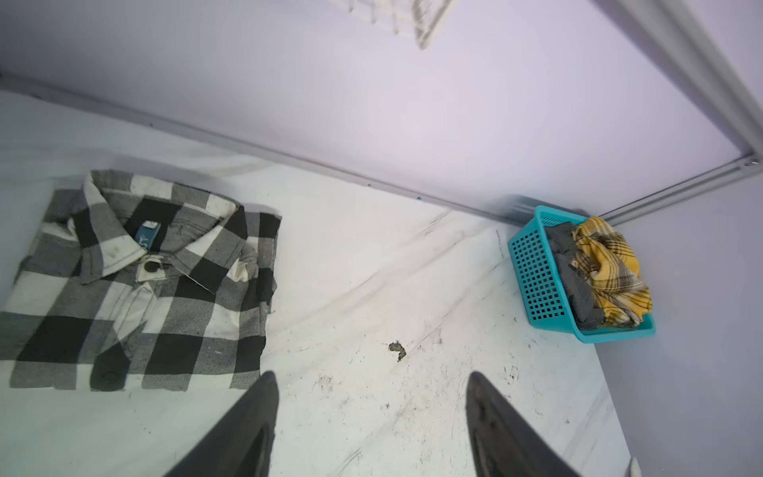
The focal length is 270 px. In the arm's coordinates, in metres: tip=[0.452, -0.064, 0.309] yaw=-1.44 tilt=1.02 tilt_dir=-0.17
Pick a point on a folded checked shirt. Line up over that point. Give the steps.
Folded checked shirt: pixel (136, 289)
Spot straight below the gripper: (269, 388)
Offset right in the image ≈ -0.145 m
Offset up in the image ≈ 0.083 m
Image right, in the arm's axes = (cos(yaw), sin(yaw)) = (cos(-1.44), sin(-1.44)) = (0.130, -0.991)
Image up, in the arm's axes = (-sin(yaw), cos(yaw)) = (0.991, 0.130)
Move = offset right × image right + offset up × image up = -0.145 × (0.130, -0.991) + 0.083 × (0.991, 0.130) = (0.063, 0.154) m
Goal = tip + move = (0.452, -0.064) + (0.063, 0.154) = (0.515, 0.090) m
Length of the move = √(0.063² + 0.154²) = 0.166 m
Lined up already (within 0.02 m)? 0.166 ≥ 0.02, so no
